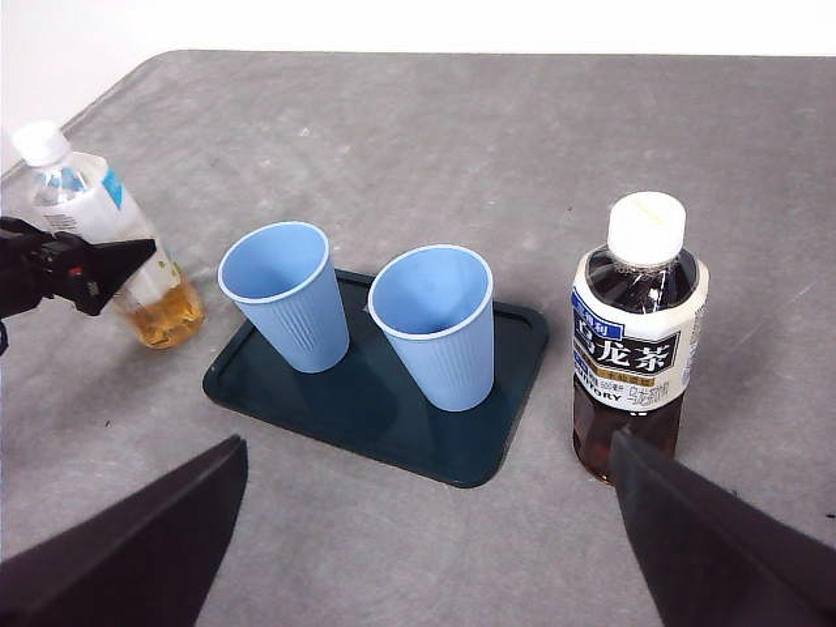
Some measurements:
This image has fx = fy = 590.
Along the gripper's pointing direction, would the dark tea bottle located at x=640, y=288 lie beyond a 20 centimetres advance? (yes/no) no
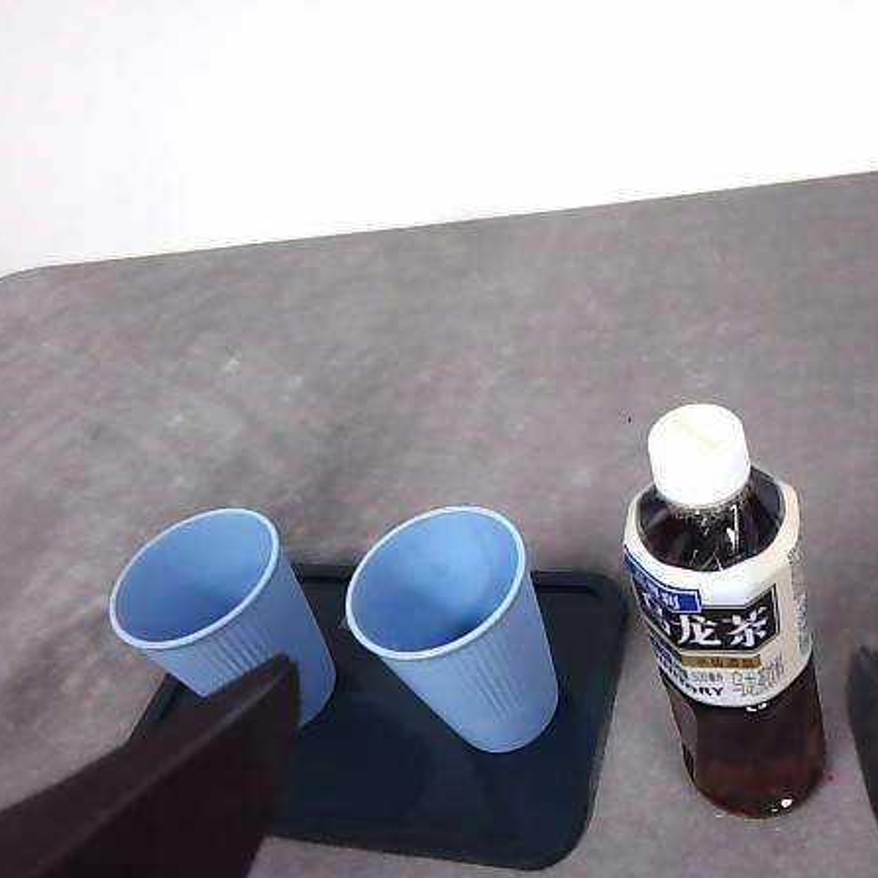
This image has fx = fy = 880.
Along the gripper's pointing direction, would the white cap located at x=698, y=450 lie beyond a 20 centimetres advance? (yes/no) no
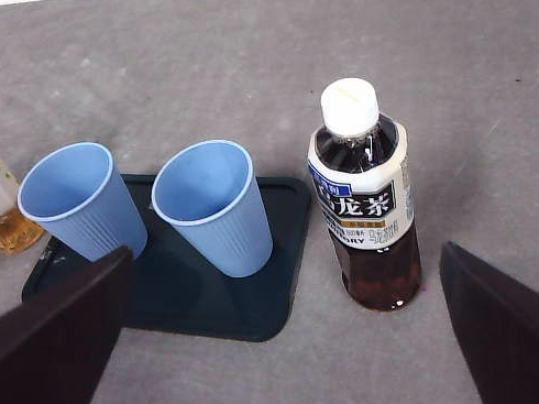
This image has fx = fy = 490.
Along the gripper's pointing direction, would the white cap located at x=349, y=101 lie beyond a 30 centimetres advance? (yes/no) no
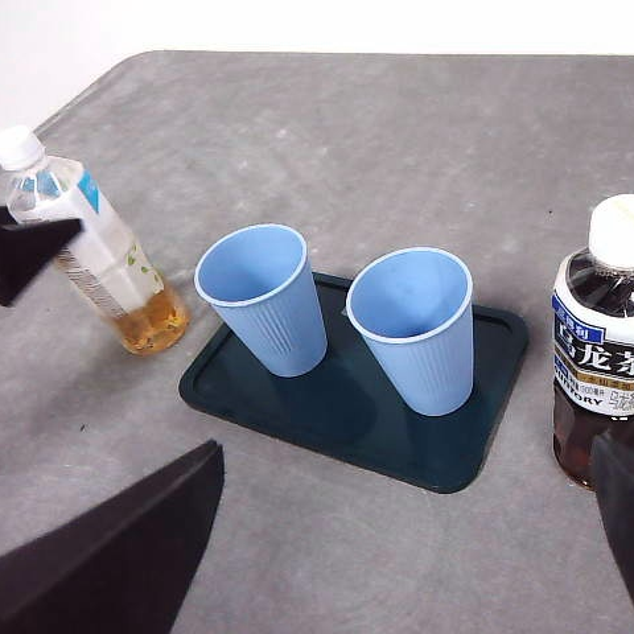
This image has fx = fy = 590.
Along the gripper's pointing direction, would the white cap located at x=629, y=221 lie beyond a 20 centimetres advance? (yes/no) no
